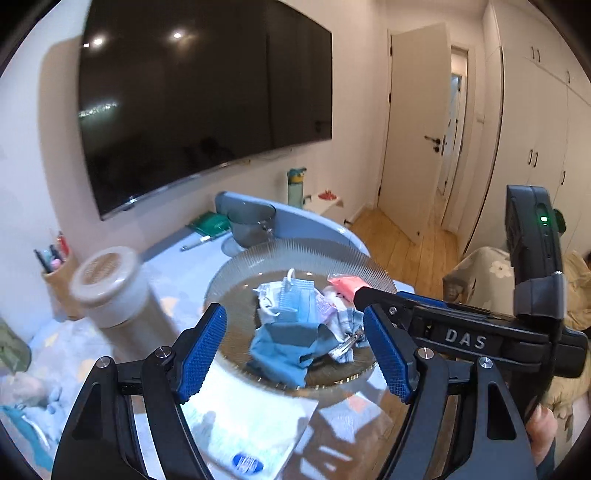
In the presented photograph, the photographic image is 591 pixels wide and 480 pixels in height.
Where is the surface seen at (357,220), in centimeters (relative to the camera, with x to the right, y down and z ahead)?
(64.7, -25.6, 221.0)

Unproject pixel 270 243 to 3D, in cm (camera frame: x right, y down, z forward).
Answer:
(-4.0, -0.6, 40.8)

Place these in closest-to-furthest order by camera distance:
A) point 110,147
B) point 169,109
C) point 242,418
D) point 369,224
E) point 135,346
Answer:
point 135,346, point 242,418, point 110,147, point 169,109, point 369,224

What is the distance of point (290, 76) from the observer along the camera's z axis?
0.58 meters

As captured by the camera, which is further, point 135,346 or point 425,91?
point 425,91

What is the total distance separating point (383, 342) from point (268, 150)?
64.2 cm

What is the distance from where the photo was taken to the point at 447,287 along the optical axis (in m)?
1.23

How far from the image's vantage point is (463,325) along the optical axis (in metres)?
0.08

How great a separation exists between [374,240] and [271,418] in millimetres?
1920

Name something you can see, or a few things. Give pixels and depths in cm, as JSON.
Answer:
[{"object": "canister", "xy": [110, 291], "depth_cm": 11.4}, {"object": "dark television", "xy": [207, 107], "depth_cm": 40.5}]

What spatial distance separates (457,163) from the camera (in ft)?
5.79

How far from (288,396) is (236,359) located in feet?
0.24

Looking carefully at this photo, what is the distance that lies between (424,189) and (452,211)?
0.68 m

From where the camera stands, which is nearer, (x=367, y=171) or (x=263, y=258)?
(x=263, y=258)

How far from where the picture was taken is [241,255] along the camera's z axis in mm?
368

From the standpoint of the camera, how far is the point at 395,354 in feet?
0.24

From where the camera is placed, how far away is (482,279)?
0.83 m

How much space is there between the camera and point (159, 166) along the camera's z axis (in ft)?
1.20
